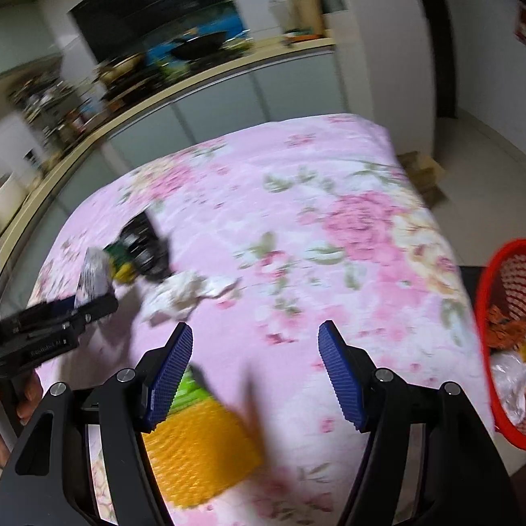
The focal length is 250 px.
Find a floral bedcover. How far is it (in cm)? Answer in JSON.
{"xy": [308, 208], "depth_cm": 23.2}
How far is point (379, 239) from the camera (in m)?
0.184
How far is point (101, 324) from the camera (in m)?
0.240
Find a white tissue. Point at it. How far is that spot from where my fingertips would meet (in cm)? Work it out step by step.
Where the fingertips would meet: at (257, 334), depth ≈ 12.9 cm
White tissue: at (173, 298), depth ≈ 19.6 cm
Forward = object depth - fingertip depth = 19.6 - 12.9 = 6.7 cm
Right of the fingertips ≈ -6.9 cm
Down from the fingertips ≈ -0.9 cm
Distance = sqrt(forward^2 + right^2 + down^2) = sqrt(6.7^2 + (-6.9)^2 + (-0.9)^2) = 9.7 cm
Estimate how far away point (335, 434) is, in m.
0.117
